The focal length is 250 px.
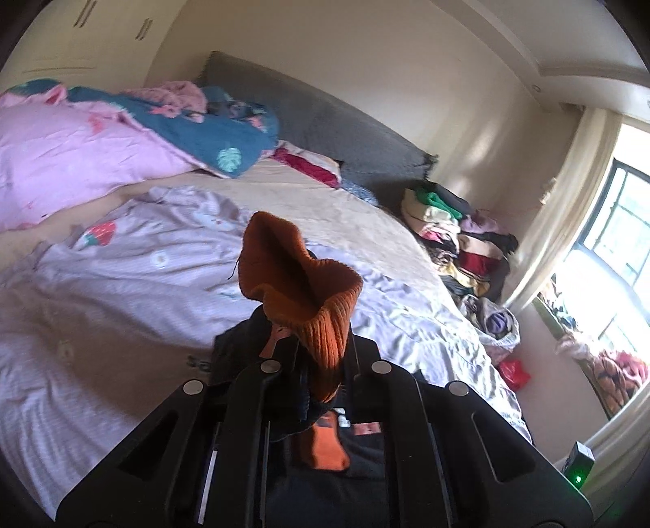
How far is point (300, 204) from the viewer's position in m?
1.018

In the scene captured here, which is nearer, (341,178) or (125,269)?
(125,269)

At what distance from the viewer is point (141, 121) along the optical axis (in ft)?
1.557

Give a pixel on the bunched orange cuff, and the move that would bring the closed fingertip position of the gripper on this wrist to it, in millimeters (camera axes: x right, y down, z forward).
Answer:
(308,292), offset (-7, -19, -12)

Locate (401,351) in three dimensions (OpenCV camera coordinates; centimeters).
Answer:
(17.0, 20.2, 50.5)

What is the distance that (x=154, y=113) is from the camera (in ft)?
1.704

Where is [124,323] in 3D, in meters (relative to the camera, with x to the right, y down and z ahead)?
(-0.258, 0.083, 0.239)

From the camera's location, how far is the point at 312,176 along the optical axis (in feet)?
5.108

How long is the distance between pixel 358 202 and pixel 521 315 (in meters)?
1.570

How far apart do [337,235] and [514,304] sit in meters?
1.616

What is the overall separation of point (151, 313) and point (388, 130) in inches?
83.78

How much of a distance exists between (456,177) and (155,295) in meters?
2.576

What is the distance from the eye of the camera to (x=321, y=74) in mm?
1695

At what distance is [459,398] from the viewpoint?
0.061m

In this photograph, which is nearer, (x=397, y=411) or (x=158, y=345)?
(x=397, y=411)

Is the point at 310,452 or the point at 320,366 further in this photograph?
the point at 310,452

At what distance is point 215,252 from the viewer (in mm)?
460

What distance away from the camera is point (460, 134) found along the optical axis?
1.954 meters
